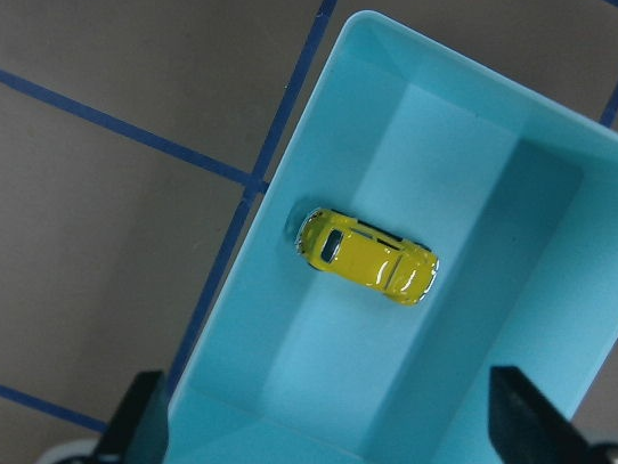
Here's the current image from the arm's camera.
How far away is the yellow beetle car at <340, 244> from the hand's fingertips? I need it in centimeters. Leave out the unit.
22.6
